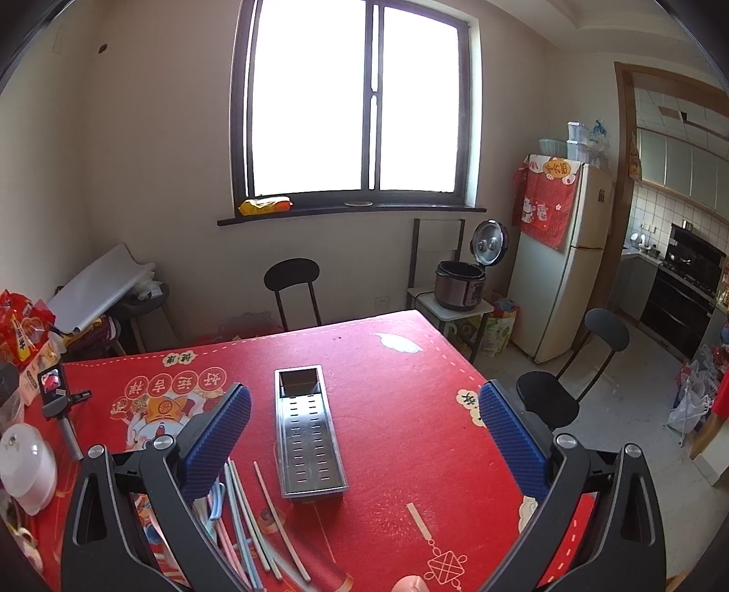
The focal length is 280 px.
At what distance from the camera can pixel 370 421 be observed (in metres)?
0.501

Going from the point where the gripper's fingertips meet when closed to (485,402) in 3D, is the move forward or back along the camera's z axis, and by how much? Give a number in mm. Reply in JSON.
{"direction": "back", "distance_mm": 26}

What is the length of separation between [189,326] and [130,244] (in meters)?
0.562

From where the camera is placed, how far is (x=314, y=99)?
3.810 feet

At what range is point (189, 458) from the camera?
0.062 meters

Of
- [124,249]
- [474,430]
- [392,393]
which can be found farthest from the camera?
[124,249]

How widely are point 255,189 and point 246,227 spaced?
0.225 meters

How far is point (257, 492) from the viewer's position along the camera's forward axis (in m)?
0.350

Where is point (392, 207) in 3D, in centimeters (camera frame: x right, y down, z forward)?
(16.0, -51.3, 144.8)

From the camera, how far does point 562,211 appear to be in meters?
1.295

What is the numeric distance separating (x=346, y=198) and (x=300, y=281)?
0.591m

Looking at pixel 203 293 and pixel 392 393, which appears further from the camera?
pixel 203 293

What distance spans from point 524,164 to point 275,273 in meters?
1.694

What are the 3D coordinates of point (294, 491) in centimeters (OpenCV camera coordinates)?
(-10.7, 29.6, 36.0)

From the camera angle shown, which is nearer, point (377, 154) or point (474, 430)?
point (474, 430)

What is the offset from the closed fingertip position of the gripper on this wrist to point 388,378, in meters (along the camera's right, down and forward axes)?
(0.056, 0.131, 0.476)

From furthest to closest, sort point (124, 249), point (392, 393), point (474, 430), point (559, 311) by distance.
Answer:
1. point (559, 311)
2. point (124, 249)
3. point (392, 393)
4. point (474, 430)

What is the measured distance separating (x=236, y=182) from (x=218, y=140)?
0.795ft

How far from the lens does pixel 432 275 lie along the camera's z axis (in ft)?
5.773

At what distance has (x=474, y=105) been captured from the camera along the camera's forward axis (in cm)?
137.8

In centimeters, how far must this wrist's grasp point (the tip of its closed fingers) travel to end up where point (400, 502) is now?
35.4

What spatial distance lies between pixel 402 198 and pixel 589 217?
117.6 centimetres

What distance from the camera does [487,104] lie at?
1331 millimetres

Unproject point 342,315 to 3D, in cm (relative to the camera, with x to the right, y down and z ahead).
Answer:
(-11.9, 7.6, 166.3)

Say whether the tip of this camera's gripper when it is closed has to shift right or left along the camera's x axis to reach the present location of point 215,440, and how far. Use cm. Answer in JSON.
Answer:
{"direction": "left", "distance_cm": 5.1}

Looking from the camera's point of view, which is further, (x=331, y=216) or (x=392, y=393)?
(x=331, y=216)

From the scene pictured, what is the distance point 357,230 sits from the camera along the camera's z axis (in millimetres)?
1456
